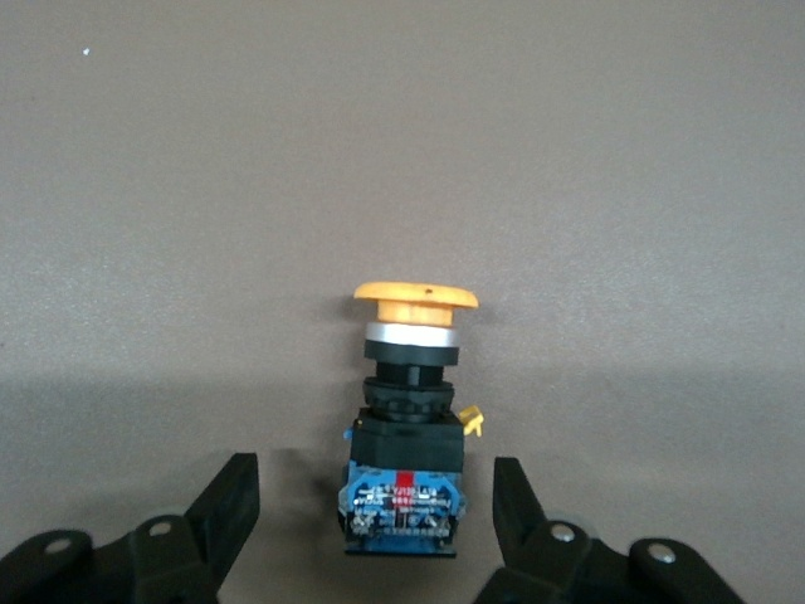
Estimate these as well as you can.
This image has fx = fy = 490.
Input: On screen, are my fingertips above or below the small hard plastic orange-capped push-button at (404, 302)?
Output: below
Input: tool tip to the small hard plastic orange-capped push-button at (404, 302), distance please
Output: 68 millimetres
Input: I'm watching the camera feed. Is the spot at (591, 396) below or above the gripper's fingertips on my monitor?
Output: above
